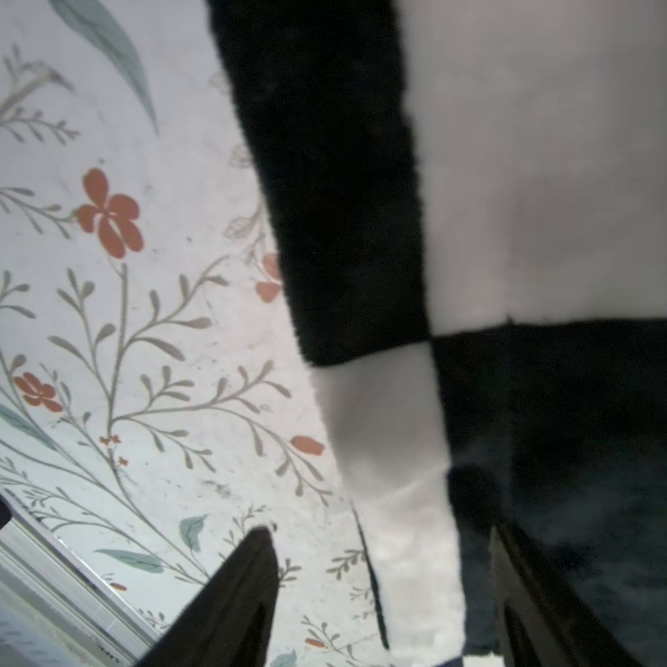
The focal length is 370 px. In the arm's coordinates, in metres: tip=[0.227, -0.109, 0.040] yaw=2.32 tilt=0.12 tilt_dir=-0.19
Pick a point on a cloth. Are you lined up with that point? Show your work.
Cloth: pixel (589, 202)
Spot straight below the gripper: (385, 471)
Gap right in the picture ~ 0.040 m
Gap up in the picture ~ 0.074 m
Picture right, in the arm's axes = (cos(yaw), sin(yaw)) = (cos(2.32), sin(2.32)) = (-0.681, 0.732)
Picture up, in the arm's axes = (-sin(yaw), cos(yaw)) = (-0.732, -0.681)
Move = gap right * picture right + gap up * picture up = 0.040 * (-0.681, 0.732) + 0.074 * (-0.732, -0.681) = (-0.081, -0.021) m
New position = tip + move = (0.227, -0.109) + (-0.081, -0.021) = (0.146, -0.130) m
Distance to move = sqrt((-0.081)**2 + (-0.021)**2) = 0.084 m
Lined up (within 0.02 m)? 0.084 >= 0.02, so no
